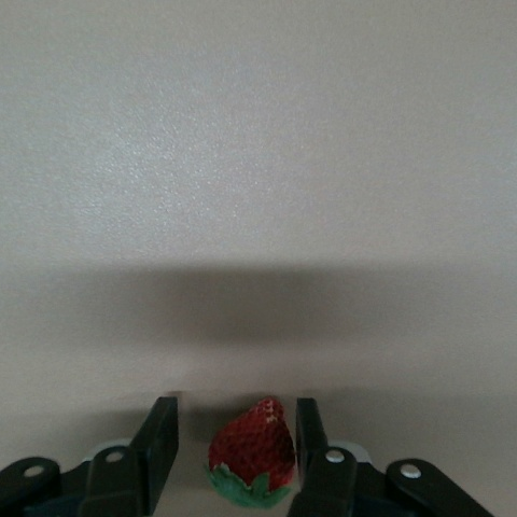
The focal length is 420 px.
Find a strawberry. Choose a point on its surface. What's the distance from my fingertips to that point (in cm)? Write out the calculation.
Where the fingertips would meet: pixel (235, 421), depth ≈ 16.4 cm
Strawberry: pixel (250, 471), depth ≈ 13.8 cm
Ahead = object depth - fingertip depth = 13.8 - 16.4 = -2.6 cm
Right of the fingertips ≈ 0.7 cm
Down from the fingertips ≈ 0.7 cm
Distance = sqrt(ahead^2 + right^2 + down^2) = sqrt((-2.6)^2 + 0.7^2 + 0.7^2) = 2.8 cm
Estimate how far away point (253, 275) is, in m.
0.16
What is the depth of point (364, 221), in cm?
16.4
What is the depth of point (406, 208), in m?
0.17
